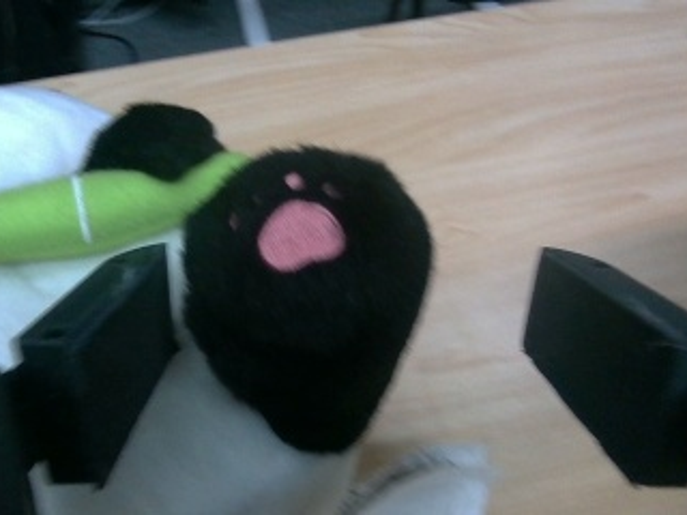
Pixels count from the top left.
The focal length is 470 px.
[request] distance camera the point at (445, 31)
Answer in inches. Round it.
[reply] I'd say 13 inches.
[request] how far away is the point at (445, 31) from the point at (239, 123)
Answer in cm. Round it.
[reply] ~17 centimeters
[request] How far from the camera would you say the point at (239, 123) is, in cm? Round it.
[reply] Estimated at 27 centimeters.
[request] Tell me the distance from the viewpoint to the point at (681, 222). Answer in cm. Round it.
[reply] I'd say 24 centimeters.
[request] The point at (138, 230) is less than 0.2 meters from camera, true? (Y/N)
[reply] Y
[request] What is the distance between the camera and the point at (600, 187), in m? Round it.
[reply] It's roughly 0.25 meters from the lens.
